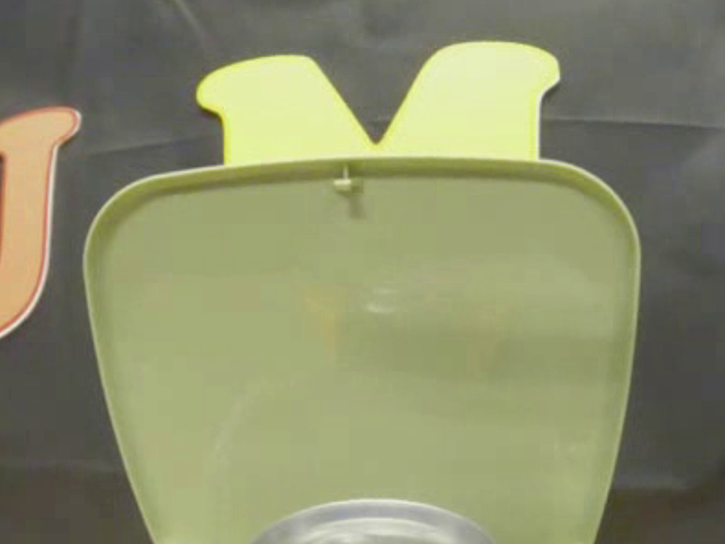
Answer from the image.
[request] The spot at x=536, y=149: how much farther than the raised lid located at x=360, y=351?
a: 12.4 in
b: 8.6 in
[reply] a: 12.4 in
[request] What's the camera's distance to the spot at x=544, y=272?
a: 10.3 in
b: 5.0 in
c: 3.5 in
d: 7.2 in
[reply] d: 7.2 in
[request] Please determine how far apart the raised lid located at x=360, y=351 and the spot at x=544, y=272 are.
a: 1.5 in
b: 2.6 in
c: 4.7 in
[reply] b: 2.6 in
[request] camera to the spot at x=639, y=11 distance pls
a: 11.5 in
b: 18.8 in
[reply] b: 18.8 in
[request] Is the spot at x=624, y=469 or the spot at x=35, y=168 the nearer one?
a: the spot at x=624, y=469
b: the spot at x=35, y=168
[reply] a: the spot at x=624, y=469
